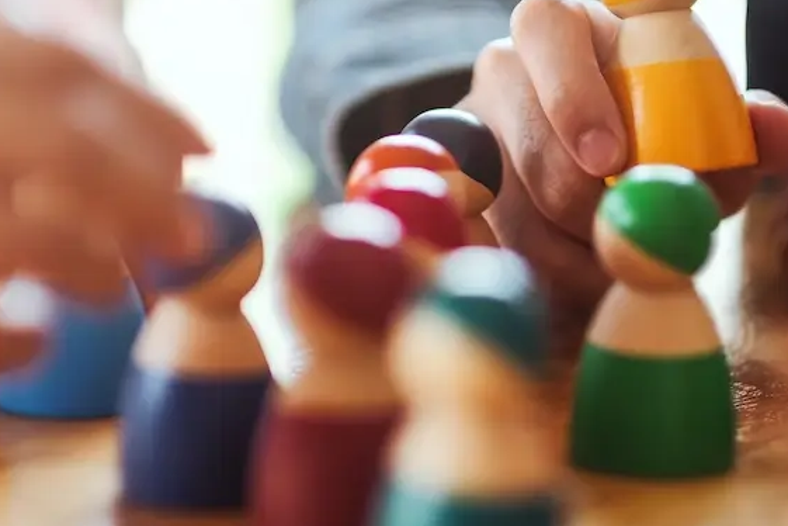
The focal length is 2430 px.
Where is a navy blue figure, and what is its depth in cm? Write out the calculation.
Position in the image: (197, 377)
Opposite edges: (174, 509), (229, 204)
Span in the image = sqrt((229 - 174)**2 + (509 - 204)**2) = 310 px
Actual span ~ 6.0 cm
Distance from the camera = focal length * actual span / span in the image = 2430 * 6.0 / 310 = 47.0 cm
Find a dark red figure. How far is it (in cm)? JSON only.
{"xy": [332, 388], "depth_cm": 44.2}
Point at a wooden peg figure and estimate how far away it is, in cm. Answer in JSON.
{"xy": [471, 460], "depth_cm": 40.6}
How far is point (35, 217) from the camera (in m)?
0.474
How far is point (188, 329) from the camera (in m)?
0.477
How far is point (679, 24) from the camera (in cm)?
57.5
